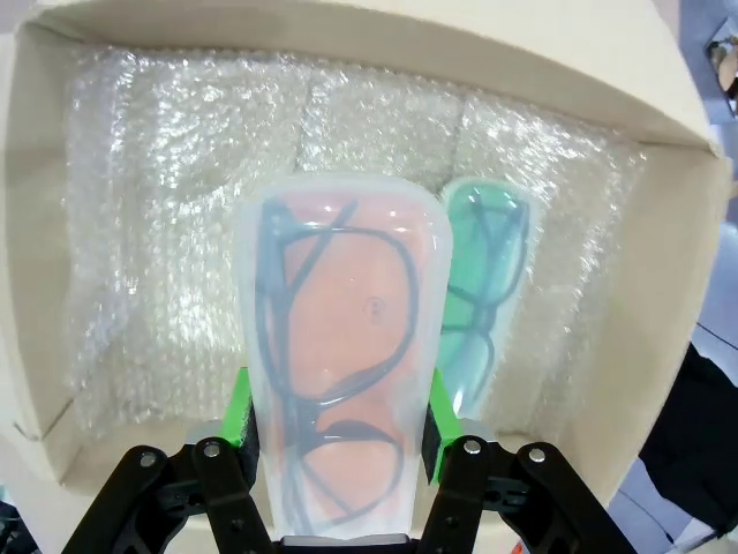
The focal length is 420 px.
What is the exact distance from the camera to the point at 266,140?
8.54 inches

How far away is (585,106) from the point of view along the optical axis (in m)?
0.196

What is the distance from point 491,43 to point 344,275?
0.383 ft

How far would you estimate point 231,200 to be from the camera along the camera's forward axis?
8.90 inches

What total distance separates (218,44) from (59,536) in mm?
529

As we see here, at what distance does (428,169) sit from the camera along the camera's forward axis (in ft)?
0.765

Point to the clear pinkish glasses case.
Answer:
(333, 346)

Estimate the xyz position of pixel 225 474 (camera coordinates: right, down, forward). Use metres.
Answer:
(-0.035, 0.045, 0.088)

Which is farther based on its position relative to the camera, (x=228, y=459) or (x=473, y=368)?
(x=473, y=368)

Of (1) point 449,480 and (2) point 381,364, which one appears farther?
(2) point 381,364

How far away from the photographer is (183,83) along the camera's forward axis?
0.652ft

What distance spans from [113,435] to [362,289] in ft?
0.778

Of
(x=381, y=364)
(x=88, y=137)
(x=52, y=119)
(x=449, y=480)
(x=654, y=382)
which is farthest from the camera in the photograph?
(x=654, y=382)

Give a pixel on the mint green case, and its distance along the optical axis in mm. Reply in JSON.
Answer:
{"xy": [490, 278], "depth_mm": 232}

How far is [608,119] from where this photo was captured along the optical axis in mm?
203

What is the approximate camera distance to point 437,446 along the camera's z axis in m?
0.109

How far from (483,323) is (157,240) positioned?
7.94 inches

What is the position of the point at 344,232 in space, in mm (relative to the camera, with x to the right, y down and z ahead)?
(-7, -14, 108)

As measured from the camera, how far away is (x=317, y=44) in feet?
0.586
